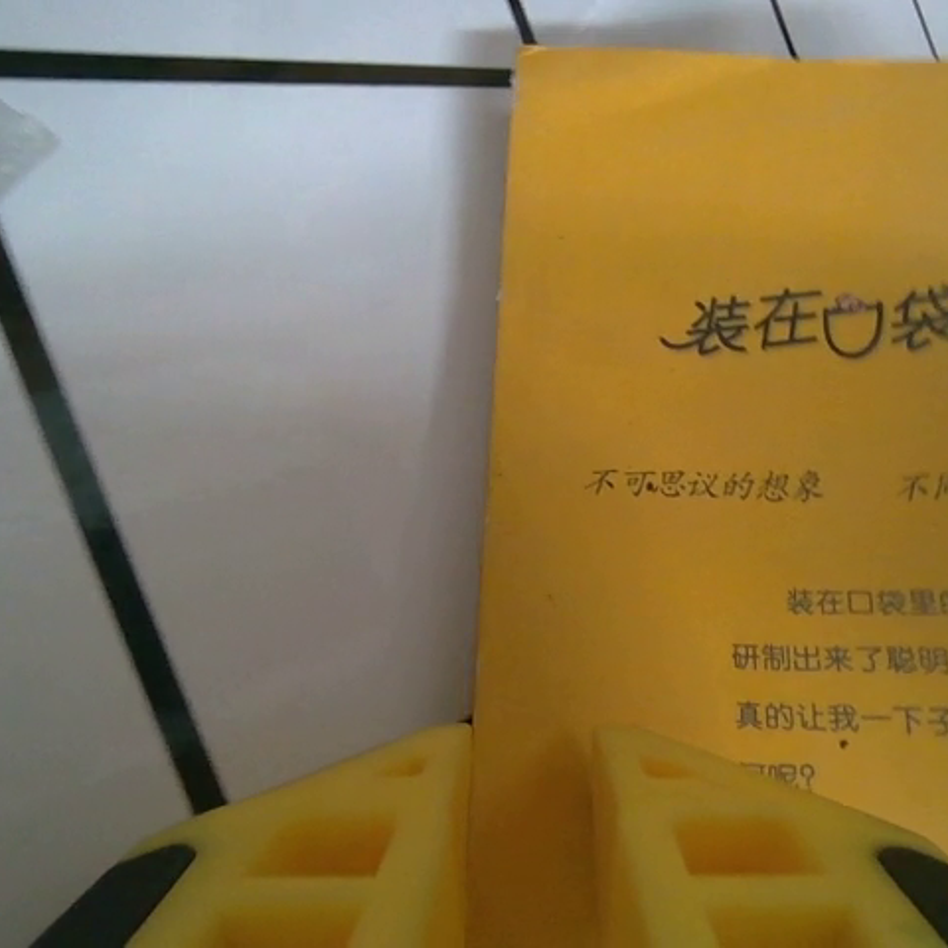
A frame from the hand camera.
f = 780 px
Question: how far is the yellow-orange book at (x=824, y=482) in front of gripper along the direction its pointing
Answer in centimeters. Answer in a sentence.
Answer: Looking down the gripper's axis, the fingertips are behind the yellow-orange book at (x=824, y=482) by 3.0 centimeters.

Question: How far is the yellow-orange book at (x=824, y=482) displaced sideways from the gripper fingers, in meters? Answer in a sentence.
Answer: The left-right offset of the yellow-orange book at (x=824, y=482) with respect to the end effector is 0.041 meters to the right.

